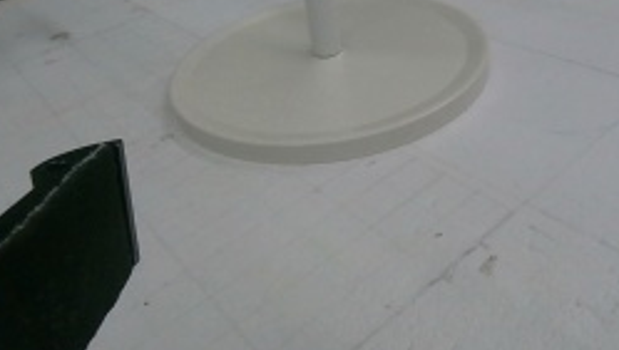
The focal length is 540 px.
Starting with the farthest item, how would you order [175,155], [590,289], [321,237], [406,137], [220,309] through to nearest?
1. [175,155]
2. [406,137]
3. [321,237]
4. [220,309]
5. [590,289]

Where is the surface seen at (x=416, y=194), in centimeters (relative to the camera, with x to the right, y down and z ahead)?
(5.0, 0.9, 24.9)

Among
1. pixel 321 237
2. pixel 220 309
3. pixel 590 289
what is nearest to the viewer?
pixel 590 289

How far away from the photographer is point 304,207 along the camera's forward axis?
0.840ft

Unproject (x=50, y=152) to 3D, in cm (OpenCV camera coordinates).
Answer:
(-15.5, -1.4, 33.1)

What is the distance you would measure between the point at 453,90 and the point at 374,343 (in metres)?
0.15

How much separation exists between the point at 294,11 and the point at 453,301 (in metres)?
0.29

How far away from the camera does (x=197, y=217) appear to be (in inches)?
10.36

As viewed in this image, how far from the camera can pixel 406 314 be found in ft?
0.66

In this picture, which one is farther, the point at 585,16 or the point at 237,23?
the point at 237,23

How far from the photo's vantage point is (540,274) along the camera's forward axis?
204 millimetres

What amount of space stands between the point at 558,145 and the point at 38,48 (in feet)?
1.40

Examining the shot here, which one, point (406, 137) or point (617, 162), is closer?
point (617, 162)

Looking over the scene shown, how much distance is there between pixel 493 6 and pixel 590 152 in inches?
7.37

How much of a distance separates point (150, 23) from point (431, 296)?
1.239ft

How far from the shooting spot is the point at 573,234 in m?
0.22

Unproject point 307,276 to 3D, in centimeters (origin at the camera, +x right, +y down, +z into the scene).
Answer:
(-0.1, 4.1, 22.3)

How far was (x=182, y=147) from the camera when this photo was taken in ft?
1.02

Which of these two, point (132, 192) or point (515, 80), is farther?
point (515, 80)

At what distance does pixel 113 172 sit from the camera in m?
0.09

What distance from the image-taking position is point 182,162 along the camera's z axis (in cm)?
30.1

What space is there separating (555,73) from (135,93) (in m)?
0.27

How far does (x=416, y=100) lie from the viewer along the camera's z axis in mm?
289
